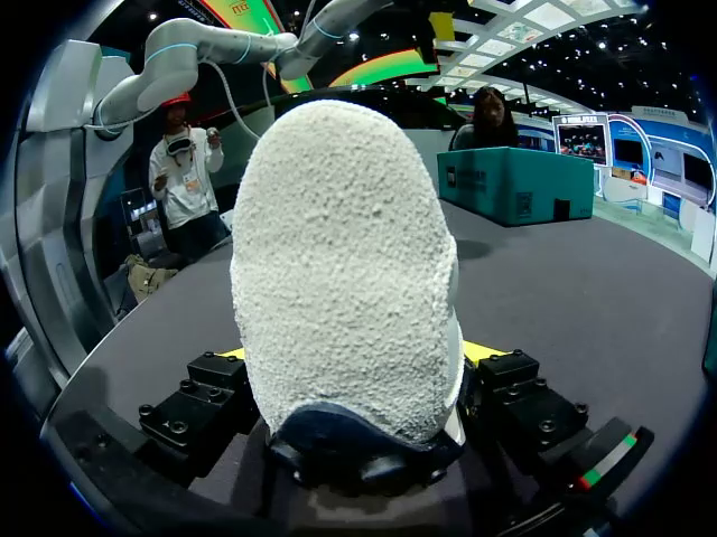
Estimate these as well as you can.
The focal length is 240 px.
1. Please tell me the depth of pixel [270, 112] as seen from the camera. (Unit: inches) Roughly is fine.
86 in
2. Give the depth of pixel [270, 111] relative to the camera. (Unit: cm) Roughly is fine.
218 cm
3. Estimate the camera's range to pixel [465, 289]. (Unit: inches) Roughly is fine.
8 in
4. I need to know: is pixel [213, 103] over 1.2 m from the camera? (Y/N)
Y
